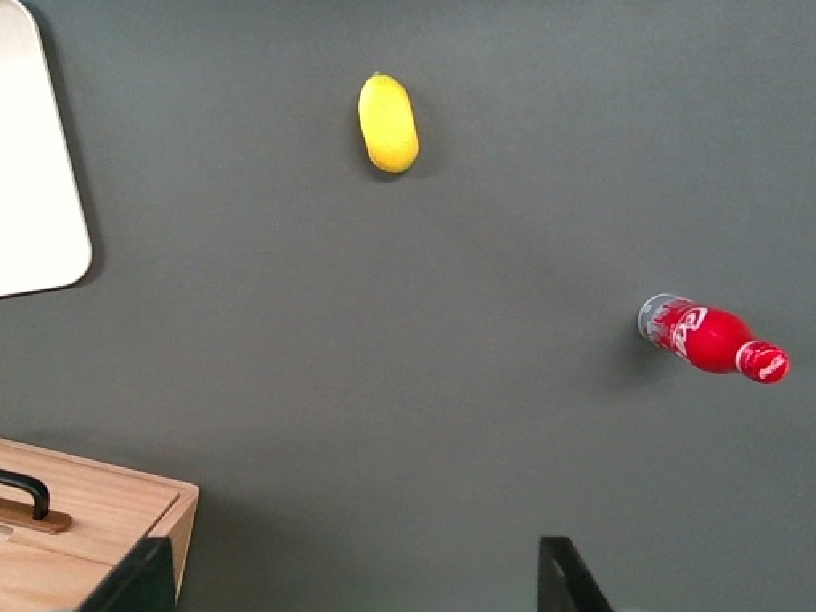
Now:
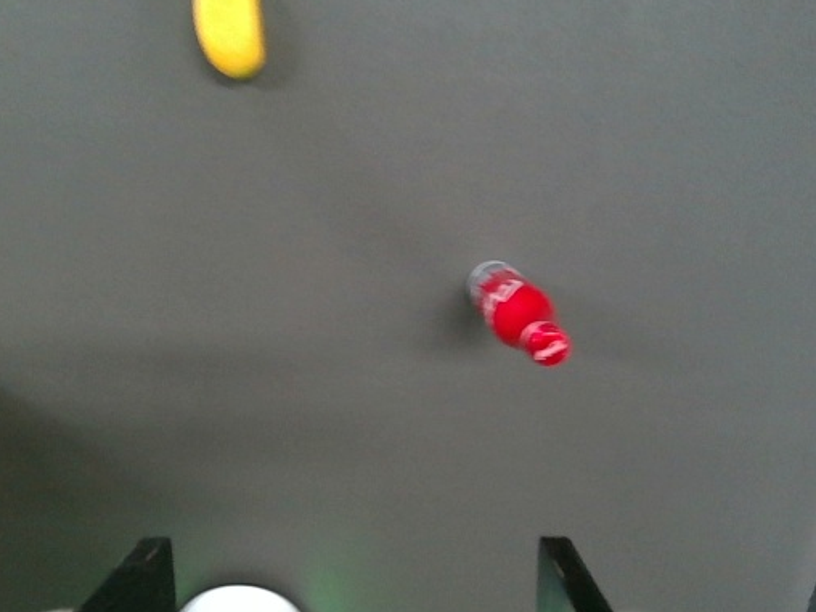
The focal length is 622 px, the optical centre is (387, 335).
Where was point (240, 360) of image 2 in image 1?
[429, 431]
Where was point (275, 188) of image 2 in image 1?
[442, 264]
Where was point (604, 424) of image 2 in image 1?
[801, 437]
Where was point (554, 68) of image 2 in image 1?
[687, 102]
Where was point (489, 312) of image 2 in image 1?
[679, 343]
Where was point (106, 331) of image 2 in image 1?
[303, 424]
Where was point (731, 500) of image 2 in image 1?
out of view
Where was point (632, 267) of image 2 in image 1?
[800, 274]
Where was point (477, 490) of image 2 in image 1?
[680, 525]
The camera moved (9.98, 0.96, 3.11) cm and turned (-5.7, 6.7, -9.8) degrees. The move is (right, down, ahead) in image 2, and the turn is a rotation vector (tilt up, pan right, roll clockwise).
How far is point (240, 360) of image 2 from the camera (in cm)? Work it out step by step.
Match in image 1: (429, 431)
Lens distortion: small
Corrected for the turn = (429, 431) rotated by (5.7, -6.7, 9.8) degrees = (345, 368)
Disparity in x = 345 − 240 = 105 px
Pixels from centre = 345 − 387 = -42 px
Depth = (focal length × move right − pixels from centre × move ahead) / disparity = (622 × 9.98 − (-42) × 3.11) / 105 = (6207.56 − (-130.62)) / 105 = 6338.18 / 105 = 60.4 cm
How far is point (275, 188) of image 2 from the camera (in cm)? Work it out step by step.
Match in image 1: (442, 264)
Lens distortion: small
Corrected for the turn = (442, 264) rotated by (5.7, -6.7, 9.8) degrees = (386, 205)
Disparity in x = 386 − 275 = 111 px
Pixels from centre = 386 − 387 = -1 px
Depth = (focal length × move right − pixels from centre × move ahead) / disparity = (622 × 9.98 − (-1) × 3.11) / 111 = (6207.56 − (-3.11)) / 111 = 6210.67 / 111 = 56.0 cm
